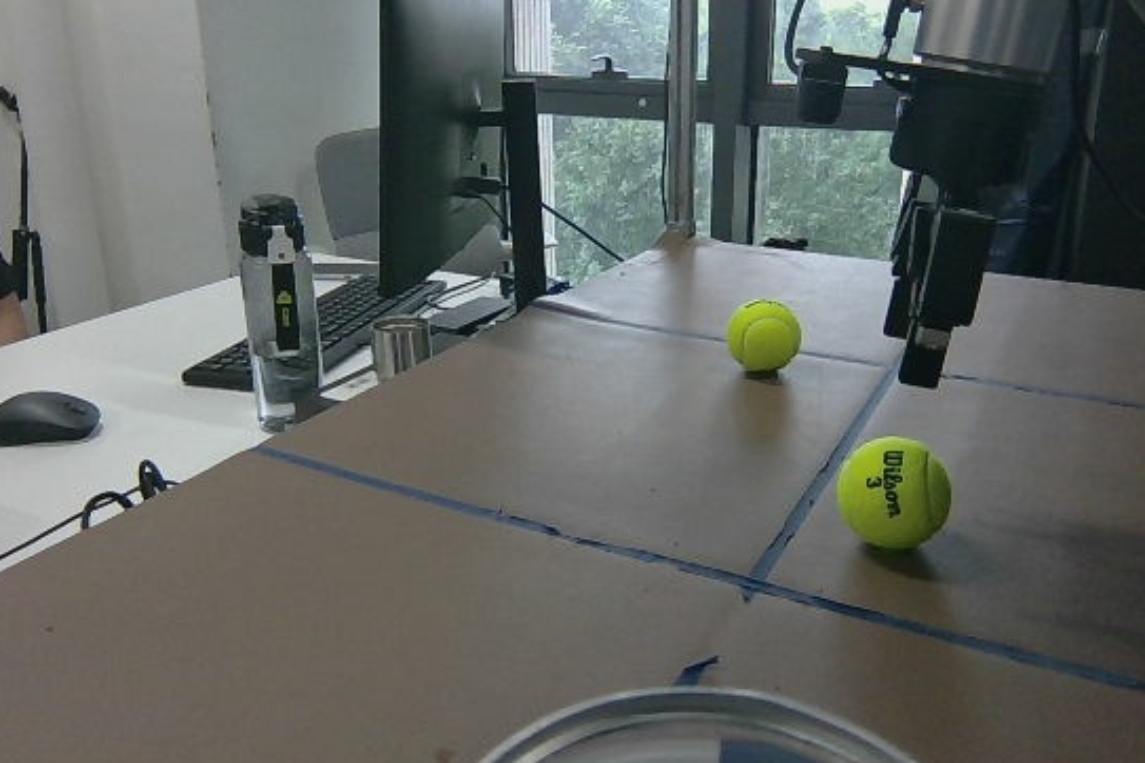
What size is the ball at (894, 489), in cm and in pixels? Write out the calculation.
Physical span ≈ 6.7 cm
Edge pixels: (894, 437), (894, 549)
Span in pixels = 549 − 437 = 112 px
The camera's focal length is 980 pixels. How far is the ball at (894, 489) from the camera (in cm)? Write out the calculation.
Distance = focal length × physical span / span in pixels = 980 × 6.7 / 112 = 58.6 cm
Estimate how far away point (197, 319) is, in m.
1.358
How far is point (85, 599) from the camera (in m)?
0.552
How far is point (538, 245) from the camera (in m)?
1.253
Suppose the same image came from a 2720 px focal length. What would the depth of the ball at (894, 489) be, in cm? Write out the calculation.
Distance = focal length × physical span / span in pixels = 2720 × 6.7 / 112 = 162.7 cm
